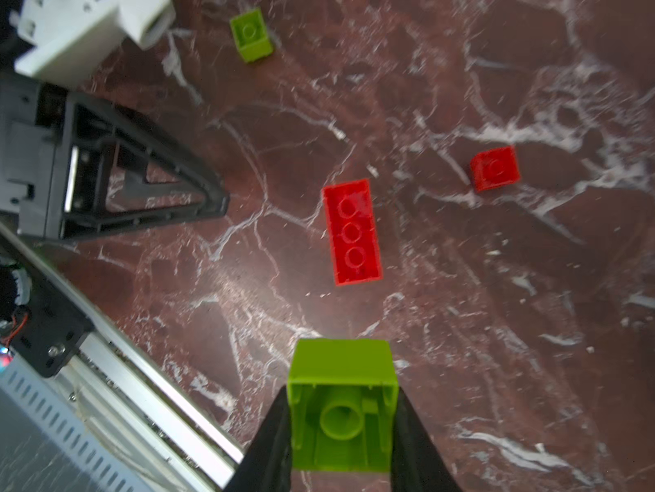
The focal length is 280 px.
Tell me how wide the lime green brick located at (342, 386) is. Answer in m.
0.033 m
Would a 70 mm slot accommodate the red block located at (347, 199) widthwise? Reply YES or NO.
YES
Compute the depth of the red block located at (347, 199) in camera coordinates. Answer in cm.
18.9 cm
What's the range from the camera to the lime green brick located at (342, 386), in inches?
3.3 in
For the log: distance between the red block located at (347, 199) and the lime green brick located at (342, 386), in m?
0.125 m
